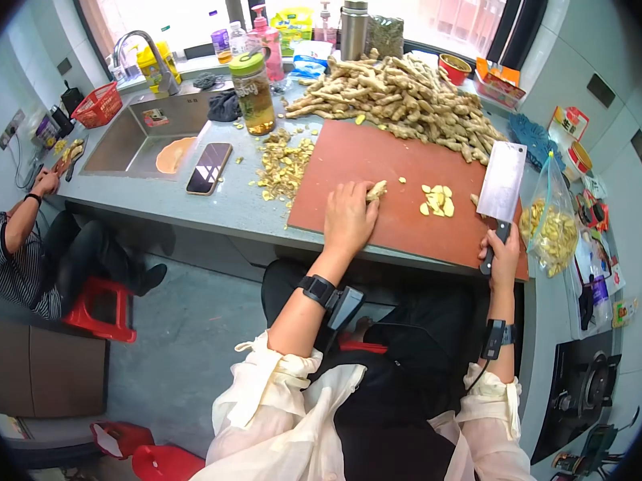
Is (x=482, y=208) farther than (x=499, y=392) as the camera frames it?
Yes

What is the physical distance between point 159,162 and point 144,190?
0.330 metres

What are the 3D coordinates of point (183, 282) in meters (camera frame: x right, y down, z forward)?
(-0.759, 0.240, 1.202)

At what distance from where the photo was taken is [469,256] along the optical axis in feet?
1.339

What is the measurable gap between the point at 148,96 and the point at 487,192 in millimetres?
1227

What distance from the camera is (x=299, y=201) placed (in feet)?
1.541

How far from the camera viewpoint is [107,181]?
1.663 feet

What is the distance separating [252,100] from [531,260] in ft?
2.398

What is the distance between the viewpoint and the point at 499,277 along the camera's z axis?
34.8 cm

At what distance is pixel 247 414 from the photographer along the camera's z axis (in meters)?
0.226

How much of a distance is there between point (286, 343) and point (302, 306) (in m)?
0.061

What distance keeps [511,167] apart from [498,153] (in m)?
0.047

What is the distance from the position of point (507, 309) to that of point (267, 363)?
404 mm

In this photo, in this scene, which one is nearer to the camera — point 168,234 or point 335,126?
point 335,126

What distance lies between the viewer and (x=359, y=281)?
1232 mm

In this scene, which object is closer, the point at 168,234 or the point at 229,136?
the point at 229,136

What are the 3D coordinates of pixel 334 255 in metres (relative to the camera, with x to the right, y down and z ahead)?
(0.021, 0.023, 0.386)

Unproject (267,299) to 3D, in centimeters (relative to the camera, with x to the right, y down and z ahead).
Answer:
(-14.1, 15.6, 62.7)

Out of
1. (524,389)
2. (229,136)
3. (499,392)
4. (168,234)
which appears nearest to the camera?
(499,392)

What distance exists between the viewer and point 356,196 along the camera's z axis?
400 millimetres

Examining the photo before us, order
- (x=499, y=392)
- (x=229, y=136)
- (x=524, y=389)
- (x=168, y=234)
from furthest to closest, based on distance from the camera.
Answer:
1. (x=168, y=234)
2. (x=229, y=136)
3. (x=524, y=389)
4. (x=499, y=392)

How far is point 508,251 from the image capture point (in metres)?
0.346

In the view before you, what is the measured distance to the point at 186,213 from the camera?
475 mm
